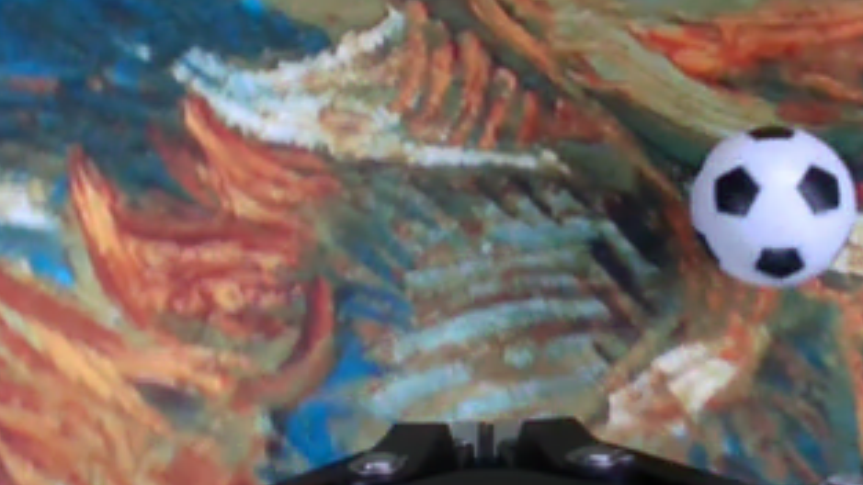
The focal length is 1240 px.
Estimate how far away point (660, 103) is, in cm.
29.1
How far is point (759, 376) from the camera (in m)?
0.298
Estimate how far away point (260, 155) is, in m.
0.287
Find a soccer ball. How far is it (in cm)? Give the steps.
Location: (776, 205)
Opposite edges: (690, 206), (856, 206)
Span in pixels = 856 - 690 = 166 px
Physical span ≈ 3.5 cm
Depth = focal length * physical span / span in pixels = 1240 * 3.5 / 166 = 26.1 cm
